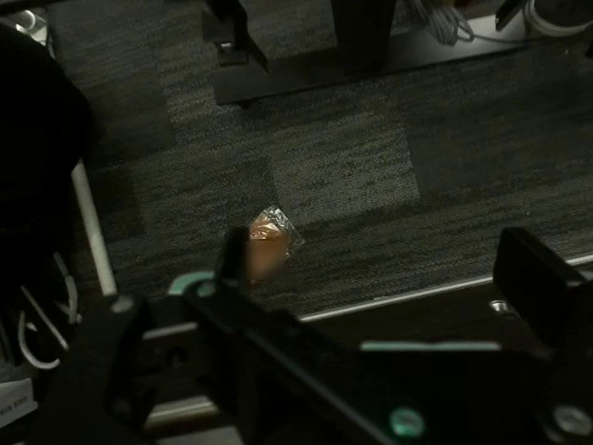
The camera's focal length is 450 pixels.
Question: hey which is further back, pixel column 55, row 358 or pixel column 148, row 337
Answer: pixel column 55, row 358

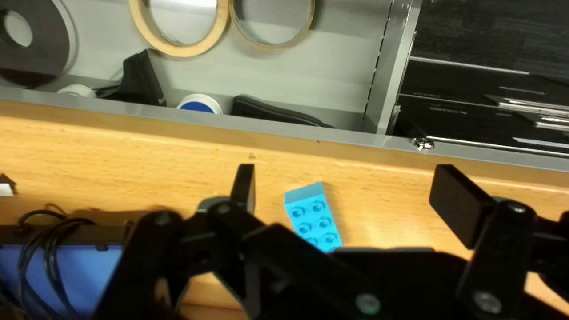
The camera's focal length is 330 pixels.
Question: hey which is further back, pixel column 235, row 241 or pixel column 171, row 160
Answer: pixel column 171, row 160

